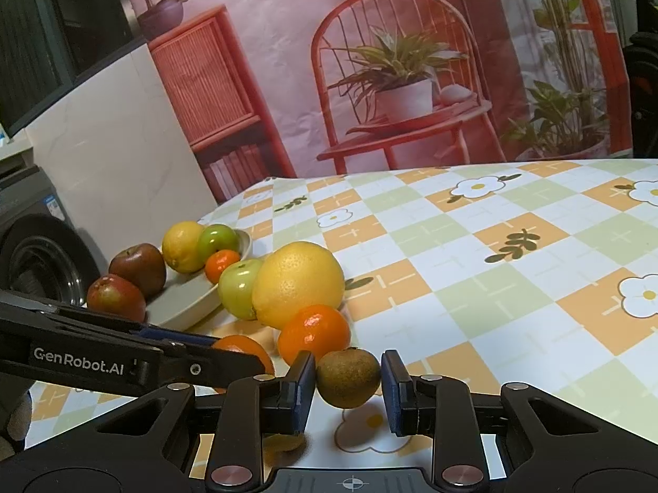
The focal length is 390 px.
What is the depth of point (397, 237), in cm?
33.6
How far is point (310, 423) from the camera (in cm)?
18.8
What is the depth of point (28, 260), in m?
0.947
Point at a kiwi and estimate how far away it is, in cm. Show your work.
Location: (348, 377)
Edge pixels: (347, 348), (349, 409)
Apparent size = √((349 − 347)² + (409 − 348)²) = 61 px
Physical size ≈ 2.3 cm
Depth = focal length × physical size ÷ apparent size = 390 × 2.3 ÷ 61 = 14.7 cm
